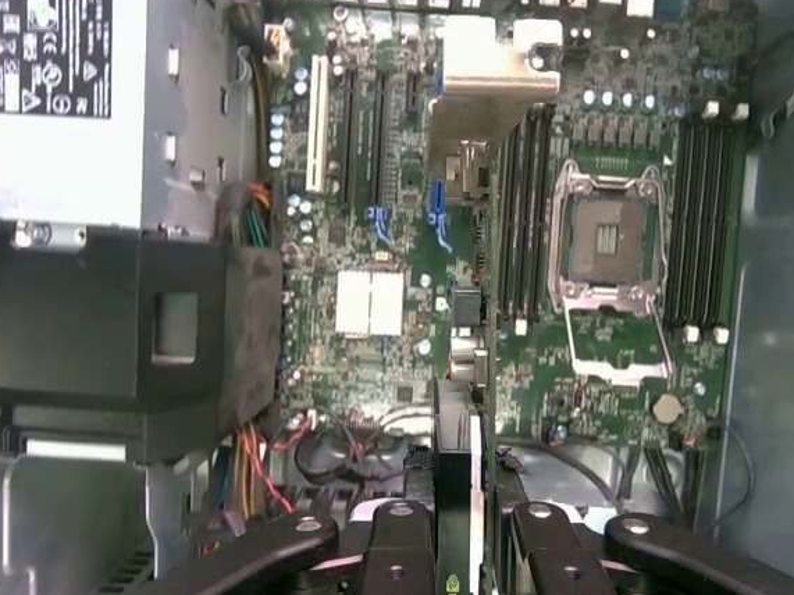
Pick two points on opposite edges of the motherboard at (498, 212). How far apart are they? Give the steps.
Real size ~ 31.1 cm
Edges: (274, 212), (736, 212)
Size in pixels = 736 - 274 = 462 px
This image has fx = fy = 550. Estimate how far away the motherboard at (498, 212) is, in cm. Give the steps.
Distance from the camera = focal length * real size / size in pixels = 550 * 31.1 / 462 = 37.0 cm
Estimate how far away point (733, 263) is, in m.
0.373
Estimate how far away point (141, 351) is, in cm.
22.7
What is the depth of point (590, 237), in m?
0.370
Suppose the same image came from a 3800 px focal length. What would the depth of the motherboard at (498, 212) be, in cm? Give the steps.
Distance from the camera = focal length * real size / size in pixels = 3800 * 31.1 / 462 = 255.8 cm
